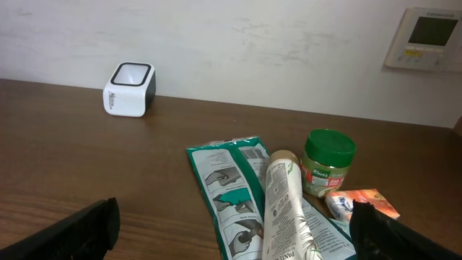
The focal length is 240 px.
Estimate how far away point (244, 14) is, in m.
0.52
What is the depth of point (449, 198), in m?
0.37
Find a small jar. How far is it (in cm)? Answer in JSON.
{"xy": [329, 152], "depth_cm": 30.5}
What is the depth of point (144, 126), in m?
0.48
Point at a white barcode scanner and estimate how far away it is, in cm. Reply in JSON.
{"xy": [128, 92], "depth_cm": 49.0}
